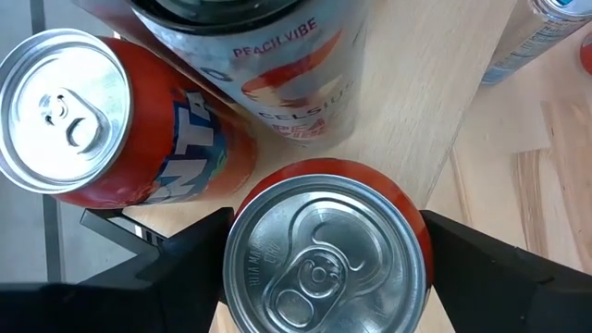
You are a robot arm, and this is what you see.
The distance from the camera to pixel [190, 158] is 12 centimeters.
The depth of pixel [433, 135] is 19 centimeters.
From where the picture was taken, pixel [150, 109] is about 10 centimeters away.
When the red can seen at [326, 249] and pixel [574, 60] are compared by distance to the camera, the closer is the red can seen at [326, 249].
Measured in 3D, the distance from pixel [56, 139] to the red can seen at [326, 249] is 9 centimeters.
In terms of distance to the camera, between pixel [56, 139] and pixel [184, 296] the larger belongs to pixel [56, 139].
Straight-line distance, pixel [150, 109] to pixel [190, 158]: 3 centimeters.
